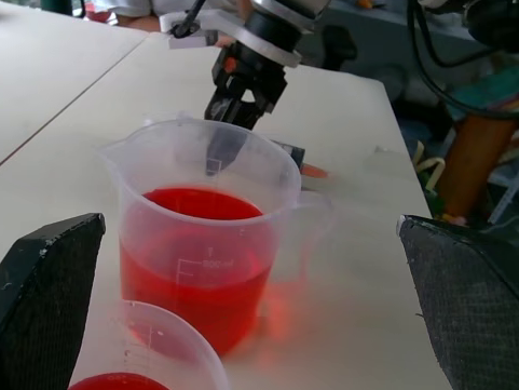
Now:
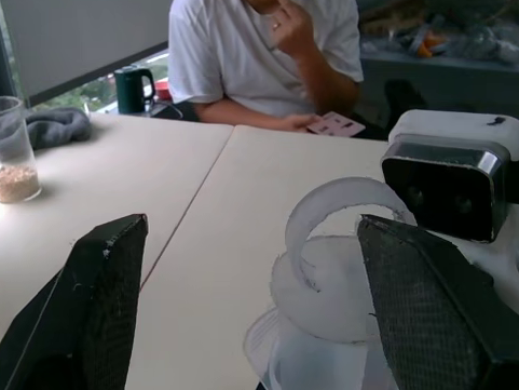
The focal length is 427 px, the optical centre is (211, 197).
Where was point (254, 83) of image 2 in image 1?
[183, 2]
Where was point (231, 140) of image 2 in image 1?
[142, 45]
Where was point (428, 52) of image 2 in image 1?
[369, 3]
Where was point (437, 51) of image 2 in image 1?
[377, 3]
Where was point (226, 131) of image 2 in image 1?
[138, 36]
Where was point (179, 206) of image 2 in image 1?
[65, 96]
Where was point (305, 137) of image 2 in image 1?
hidden
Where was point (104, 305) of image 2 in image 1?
on the gripper
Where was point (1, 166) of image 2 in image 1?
out of view
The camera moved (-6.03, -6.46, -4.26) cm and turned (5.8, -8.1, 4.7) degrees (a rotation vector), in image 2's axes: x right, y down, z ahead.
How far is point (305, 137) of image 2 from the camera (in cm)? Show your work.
In image 1: hidden, so can't triangulate
Depth ≈ 74.9 cm
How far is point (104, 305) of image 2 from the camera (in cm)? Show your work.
In image 1: it moves with the camera, so can't triangulate
Depth ≈ 7.0 cm
